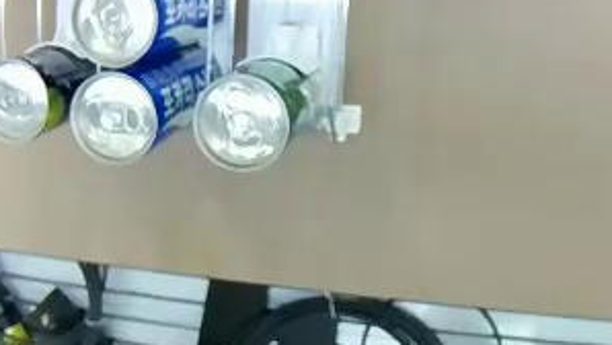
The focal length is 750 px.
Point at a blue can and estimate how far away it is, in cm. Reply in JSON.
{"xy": [124, 109], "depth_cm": 38.2}
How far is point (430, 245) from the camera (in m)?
0.545
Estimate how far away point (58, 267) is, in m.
0.738
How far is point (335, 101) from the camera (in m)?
0.507
